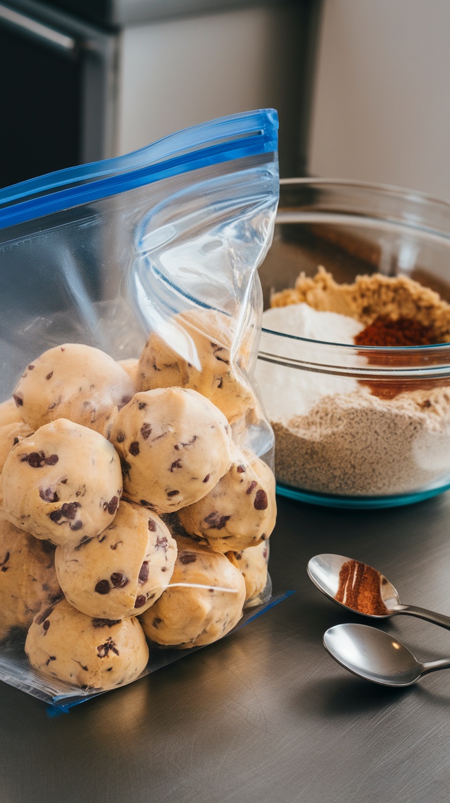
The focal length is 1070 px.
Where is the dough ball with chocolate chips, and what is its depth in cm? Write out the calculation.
Position in the image: (170, 447)
Edge pixels: (162, 511), (180, 388)
Apparent size = √((180 - 162)² + (511 - 388)²) = 124 px
Physical size ≈ 4.4 cm
Depth = focal length · physical size / apparent size = 1070 · 4.4 / 124 = 38.0 cm
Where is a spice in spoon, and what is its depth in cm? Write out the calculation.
Position in the image: (361, 589)
Edge pixels: (344, 563), (378, 615)
Apparent size = √((378 - 344)² + (615 - 563)²) = 62 px
Physical size ≈ 2.5 cm
Depth = focal length · physical size / apparent size = 1070 · 2.5 / 62 = 43.1 cm
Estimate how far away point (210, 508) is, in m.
0.390
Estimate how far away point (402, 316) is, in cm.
58.7
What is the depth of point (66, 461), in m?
0.366
